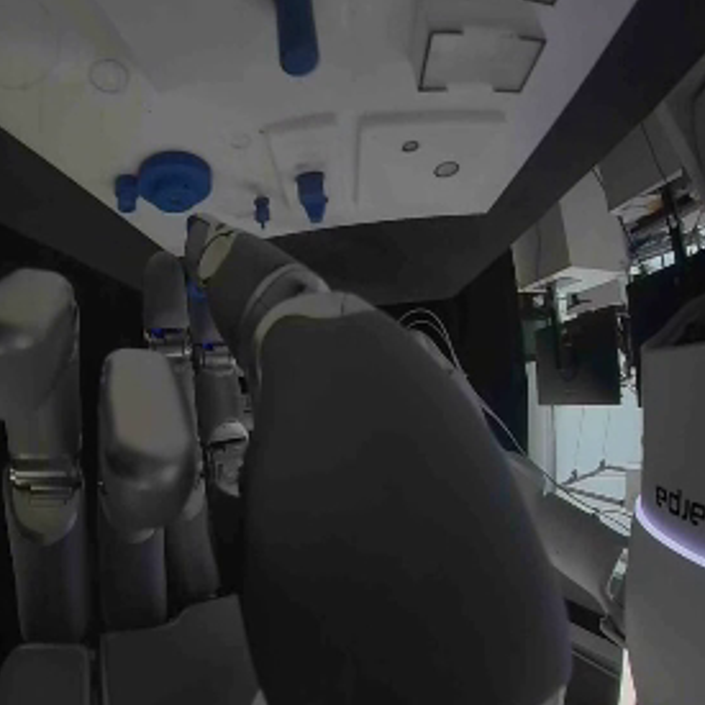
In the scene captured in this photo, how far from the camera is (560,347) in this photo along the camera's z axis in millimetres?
1693

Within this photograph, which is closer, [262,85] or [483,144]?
[262,85]

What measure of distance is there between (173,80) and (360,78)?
11.0 cm

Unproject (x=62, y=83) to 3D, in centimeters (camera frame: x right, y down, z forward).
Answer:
(-15.0, -12.6, 12.5)

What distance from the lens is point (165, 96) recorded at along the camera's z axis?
0.165 metres

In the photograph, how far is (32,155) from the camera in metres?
0.158

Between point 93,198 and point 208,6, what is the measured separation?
0.199 meters

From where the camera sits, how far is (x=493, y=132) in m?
0.250

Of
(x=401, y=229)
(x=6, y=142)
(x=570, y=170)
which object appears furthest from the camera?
(x=401, y=229)

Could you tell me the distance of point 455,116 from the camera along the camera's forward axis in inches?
9.10

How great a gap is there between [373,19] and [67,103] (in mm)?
177

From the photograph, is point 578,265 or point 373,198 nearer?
point 373,198

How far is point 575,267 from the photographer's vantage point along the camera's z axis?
1.416m

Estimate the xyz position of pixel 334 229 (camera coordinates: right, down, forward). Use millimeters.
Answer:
(-19, -114, 395)

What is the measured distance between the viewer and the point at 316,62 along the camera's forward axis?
0.121m

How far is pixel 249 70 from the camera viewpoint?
0.164 meters

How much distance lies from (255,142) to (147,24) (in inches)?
4.67

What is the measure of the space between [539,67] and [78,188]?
34.7 cm

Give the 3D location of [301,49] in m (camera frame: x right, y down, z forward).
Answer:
(-0.015, -0.094, 0.115)

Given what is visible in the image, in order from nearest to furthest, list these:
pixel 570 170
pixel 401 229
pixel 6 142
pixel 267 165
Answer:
pixel 6 142 < pixel 267 165 < pixel 570 170 < pixel 401 229

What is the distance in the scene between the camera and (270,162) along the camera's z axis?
25.5 cm

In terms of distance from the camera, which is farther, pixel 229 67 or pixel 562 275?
pixel 562 275
